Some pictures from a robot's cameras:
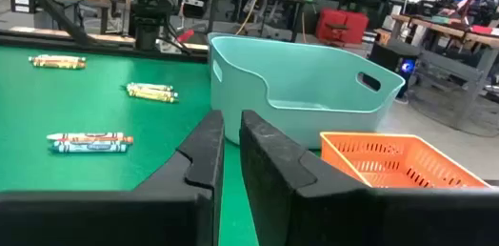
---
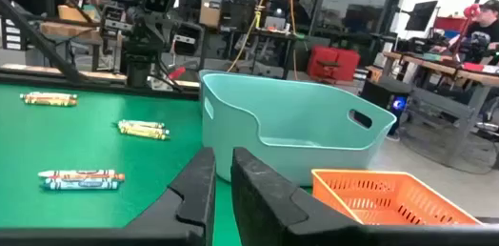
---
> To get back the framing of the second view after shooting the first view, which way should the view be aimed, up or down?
up
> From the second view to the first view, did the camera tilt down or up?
down
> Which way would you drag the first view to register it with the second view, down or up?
down
